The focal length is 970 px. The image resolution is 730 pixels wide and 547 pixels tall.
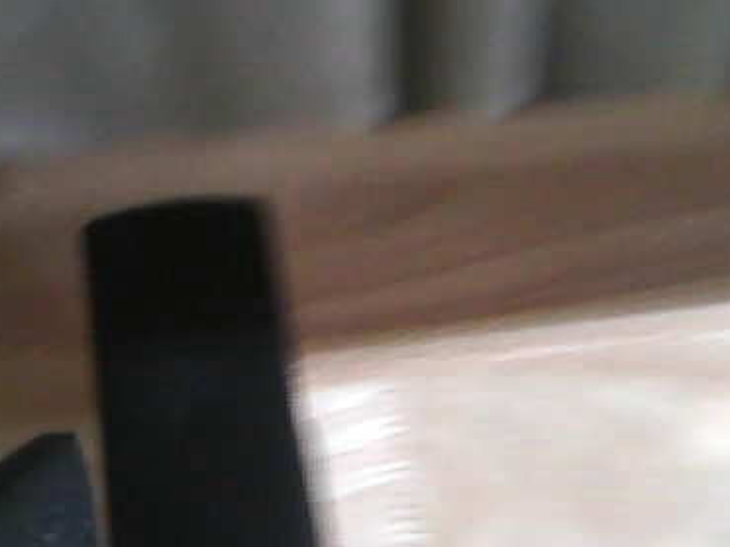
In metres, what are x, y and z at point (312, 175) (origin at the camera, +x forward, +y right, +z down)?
(0.303, -0.016, -0.030)

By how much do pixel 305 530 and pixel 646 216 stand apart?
0.17 meters

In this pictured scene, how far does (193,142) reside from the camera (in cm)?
30.1

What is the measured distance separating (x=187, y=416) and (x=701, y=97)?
0.20 m

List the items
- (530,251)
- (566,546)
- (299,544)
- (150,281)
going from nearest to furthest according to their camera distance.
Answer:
(299,544), (150,281), (566,546), (530,251)

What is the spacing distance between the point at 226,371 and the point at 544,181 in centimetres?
15.6

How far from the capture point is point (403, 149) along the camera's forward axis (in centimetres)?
31.0

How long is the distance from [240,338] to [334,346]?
0.280 ft

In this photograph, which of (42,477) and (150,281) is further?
(150,281)

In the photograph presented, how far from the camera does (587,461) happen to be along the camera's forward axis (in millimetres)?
238

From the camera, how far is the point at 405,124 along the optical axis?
0.31 meters

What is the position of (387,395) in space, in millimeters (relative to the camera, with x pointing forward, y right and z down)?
(251, 6, 31)

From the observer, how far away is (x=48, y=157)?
0.995 feet

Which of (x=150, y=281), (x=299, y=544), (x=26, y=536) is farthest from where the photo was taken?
(x=150, y=281)

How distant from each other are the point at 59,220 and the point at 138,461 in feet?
0.47

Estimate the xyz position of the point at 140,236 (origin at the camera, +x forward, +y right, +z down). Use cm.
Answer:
(18.8, -4.2, -0.7)

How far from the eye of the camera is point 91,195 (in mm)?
299

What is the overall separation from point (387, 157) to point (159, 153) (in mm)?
71

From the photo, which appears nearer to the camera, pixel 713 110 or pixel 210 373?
pixel 210 373

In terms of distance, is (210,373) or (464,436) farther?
(464,436)

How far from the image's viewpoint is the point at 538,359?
0.26 meters

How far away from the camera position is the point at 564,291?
27.1 cm

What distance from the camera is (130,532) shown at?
16.1 cm
